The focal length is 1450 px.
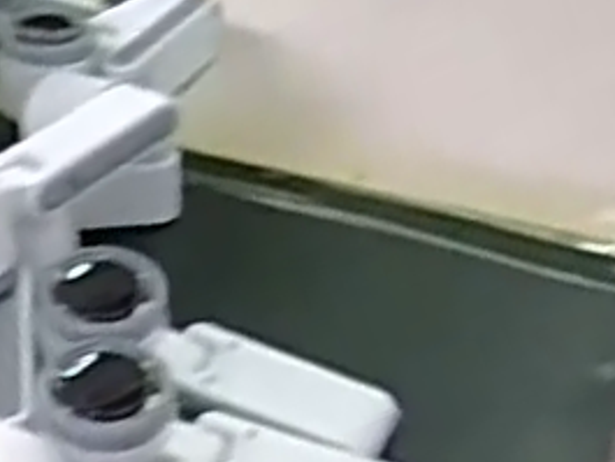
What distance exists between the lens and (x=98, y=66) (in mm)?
825

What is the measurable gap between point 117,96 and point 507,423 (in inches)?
12.06

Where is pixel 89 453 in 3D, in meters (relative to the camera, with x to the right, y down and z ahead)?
(-0.091, 0.092, 0.598)

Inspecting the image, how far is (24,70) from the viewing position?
0.831m

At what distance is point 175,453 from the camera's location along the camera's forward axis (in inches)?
23.92

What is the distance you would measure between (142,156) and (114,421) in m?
0.183

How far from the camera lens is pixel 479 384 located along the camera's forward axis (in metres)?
0.884

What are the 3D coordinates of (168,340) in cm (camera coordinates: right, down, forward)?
(-6.3, 5.0, 65.8)

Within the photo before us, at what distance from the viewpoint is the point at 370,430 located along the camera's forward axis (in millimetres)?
632

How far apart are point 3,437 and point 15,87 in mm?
300

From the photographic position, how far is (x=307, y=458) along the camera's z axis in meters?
0.612

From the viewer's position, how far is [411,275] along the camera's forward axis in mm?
910

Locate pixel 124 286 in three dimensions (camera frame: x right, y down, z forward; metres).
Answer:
(-0.085, 0.026, 0.665)

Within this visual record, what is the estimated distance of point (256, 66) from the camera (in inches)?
36.96

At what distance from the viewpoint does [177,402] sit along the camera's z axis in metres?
0.614

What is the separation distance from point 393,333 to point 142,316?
0.294m

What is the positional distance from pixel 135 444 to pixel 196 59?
34.4 centimetres
